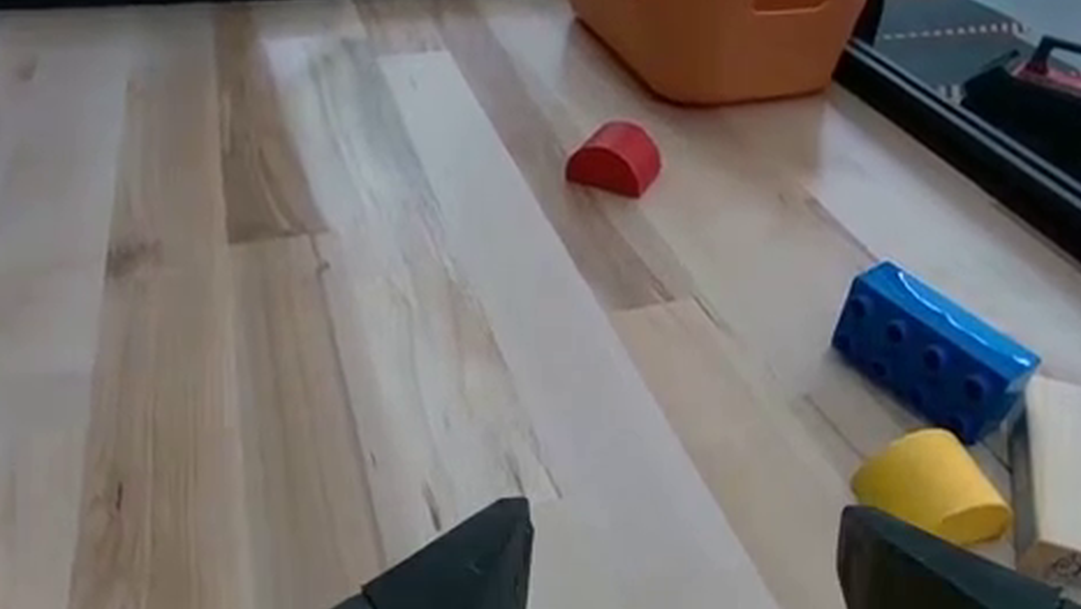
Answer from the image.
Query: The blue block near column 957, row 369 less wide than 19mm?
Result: no
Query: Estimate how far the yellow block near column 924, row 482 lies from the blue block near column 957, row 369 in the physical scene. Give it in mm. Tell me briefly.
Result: Looks like 48mm.
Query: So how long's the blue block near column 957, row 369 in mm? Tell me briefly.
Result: around 64mm
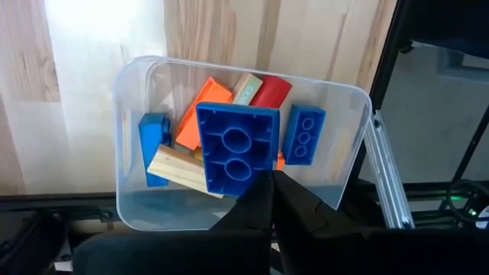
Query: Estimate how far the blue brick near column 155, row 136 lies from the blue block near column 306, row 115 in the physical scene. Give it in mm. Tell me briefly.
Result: Looks like 152mm.
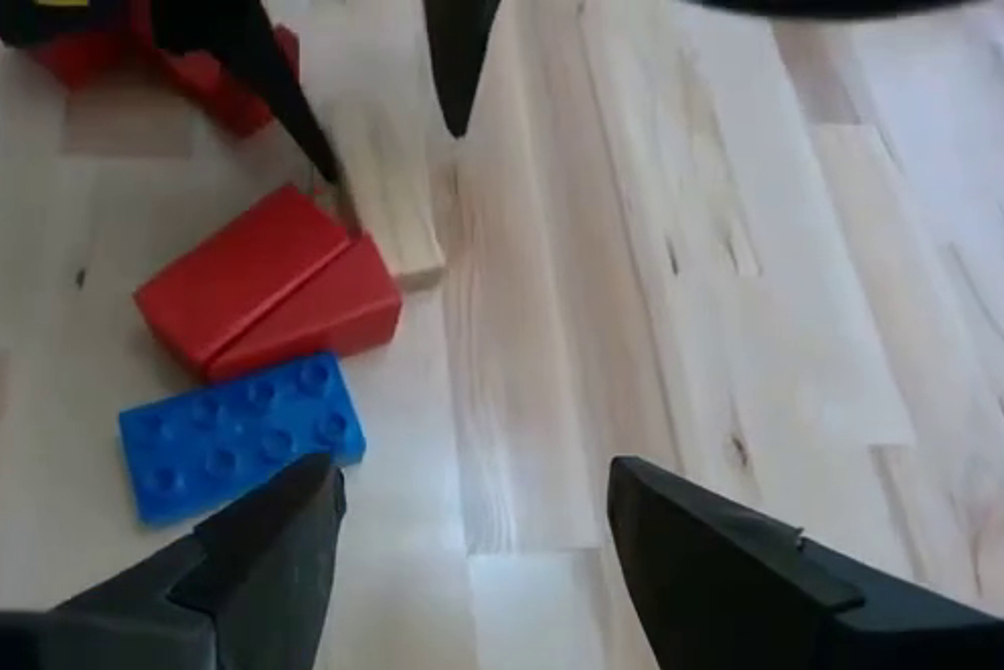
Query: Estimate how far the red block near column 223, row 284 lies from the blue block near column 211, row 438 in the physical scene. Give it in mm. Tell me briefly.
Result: Looks like 44mm.
